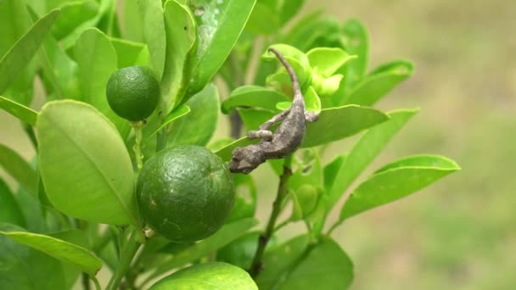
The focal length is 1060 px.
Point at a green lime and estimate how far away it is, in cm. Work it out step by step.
Pixel: (185, 192)
Endpoints: (137, 192), (234, 194)
Size in pixels = √((234 - 137)² + (194 - 192)²) = 97 px
Actual size ≈ 3.7 cm
Distance = focal length × actual size / size in pixels = 1060 × 3.7 / 97 = 40.4 cm
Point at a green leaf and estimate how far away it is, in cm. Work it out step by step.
Pixel: (86, 164)
Endpoints: (52, 102), (118, 222)
Size in pixels = √((118 - 52)² + (222 - 102)²) = 137 px
Actual size ≈ 4.9 cm
Distance = focal length × actual size / size in pixels = 1060 × 4.9 / 137 = 37.9 cm
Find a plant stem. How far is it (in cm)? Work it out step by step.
Pixel: (272, 218)
Endpoints: (253, 277), (291, 154)
Size in pixels = √((291 - 253)² + (277 - 154)²) = 129 px
Actual size ≈ 6.0 cm
Distance = focal length × actual size / size in pixels = 1060 × 6.0 / 129 = 49.3 cm
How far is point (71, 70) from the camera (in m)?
0.483
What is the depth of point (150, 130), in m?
0.455
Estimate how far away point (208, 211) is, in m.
0.400
